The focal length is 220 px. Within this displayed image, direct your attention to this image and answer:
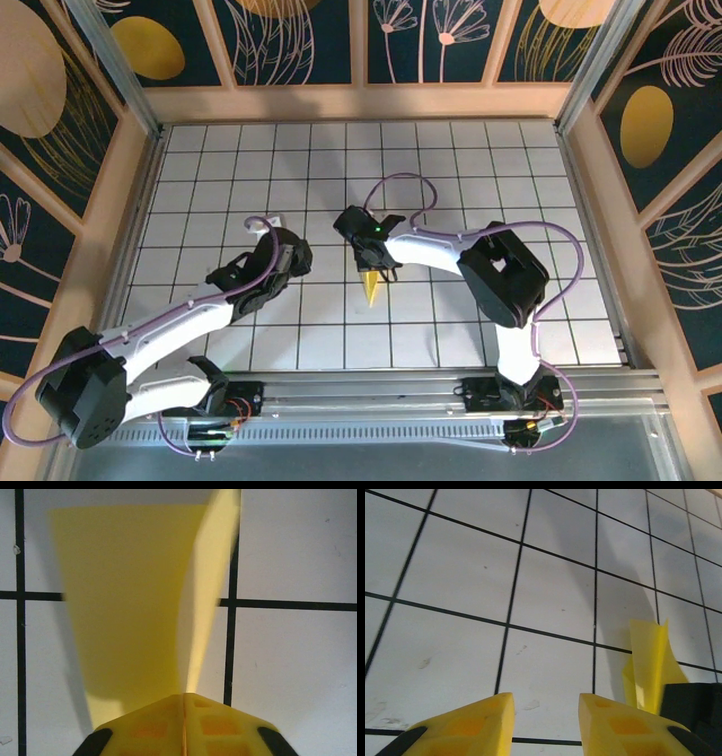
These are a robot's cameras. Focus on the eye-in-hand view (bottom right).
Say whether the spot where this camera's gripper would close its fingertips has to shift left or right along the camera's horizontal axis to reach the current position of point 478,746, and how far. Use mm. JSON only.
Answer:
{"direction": "left", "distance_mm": 18}

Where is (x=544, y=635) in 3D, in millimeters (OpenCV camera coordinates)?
(1, 12, 226)

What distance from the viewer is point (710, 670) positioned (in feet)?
0.996

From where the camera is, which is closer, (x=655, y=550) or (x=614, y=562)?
(x=614, y=562)

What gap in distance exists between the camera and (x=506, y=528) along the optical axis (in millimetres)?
249

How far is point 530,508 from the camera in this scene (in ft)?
0.893

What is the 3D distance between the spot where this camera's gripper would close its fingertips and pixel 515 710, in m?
0.112

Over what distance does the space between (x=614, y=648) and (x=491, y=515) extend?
8.09 inches

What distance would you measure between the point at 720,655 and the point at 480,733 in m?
0.382

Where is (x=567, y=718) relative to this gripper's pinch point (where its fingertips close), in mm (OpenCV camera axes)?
(22, 56, 115)

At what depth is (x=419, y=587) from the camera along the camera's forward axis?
19.6 cm

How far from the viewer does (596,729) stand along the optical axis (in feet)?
0.219

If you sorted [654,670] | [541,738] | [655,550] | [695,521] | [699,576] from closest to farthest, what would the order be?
[541,738], [654,670], [655,550], [699,576], [695,521]

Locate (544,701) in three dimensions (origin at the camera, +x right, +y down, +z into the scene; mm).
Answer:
(2, 73, 206)

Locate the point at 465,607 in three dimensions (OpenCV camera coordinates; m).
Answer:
(-0.072, -0.015, 0.205)

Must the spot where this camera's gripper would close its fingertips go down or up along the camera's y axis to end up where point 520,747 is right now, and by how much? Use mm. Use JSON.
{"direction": "down", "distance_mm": 71}

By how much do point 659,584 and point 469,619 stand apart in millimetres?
270

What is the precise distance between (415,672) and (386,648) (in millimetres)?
29

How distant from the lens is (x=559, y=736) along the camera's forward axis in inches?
7.91

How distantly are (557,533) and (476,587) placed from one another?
129 mm

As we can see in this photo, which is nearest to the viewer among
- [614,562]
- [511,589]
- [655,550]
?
[511,589]

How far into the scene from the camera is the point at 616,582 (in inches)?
11.33

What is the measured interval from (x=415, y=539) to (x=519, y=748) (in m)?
0.213

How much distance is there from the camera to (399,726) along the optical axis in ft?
0.528

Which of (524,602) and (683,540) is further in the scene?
(683,540)

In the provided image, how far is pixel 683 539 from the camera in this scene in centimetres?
38.0

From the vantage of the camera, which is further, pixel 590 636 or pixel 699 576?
pixel 699 576
